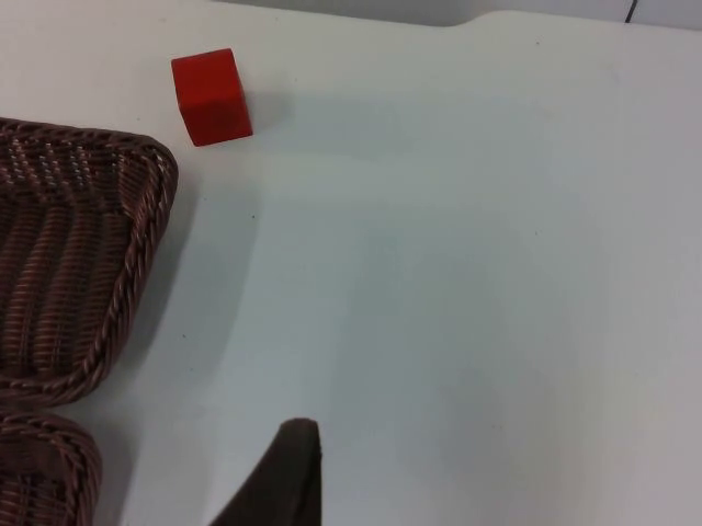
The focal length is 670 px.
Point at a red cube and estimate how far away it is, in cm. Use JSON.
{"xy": [208, 84], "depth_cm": 51.2}
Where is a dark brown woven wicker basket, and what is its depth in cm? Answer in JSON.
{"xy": [86, 194], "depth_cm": 50.1}
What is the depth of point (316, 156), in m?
0.540
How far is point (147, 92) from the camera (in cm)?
57.6
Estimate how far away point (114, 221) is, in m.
0.502
